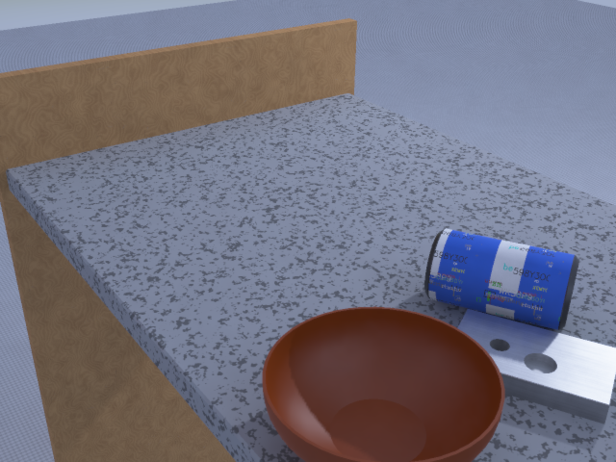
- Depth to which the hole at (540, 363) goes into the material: 0.7 cm
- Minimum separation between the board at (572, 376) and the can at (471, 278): 0.7 cm
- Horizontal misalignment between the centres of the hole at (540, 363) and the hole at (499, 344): 3.5 cm
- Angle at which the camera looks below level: 29°
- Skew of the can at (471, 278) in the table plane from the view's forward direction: 67°
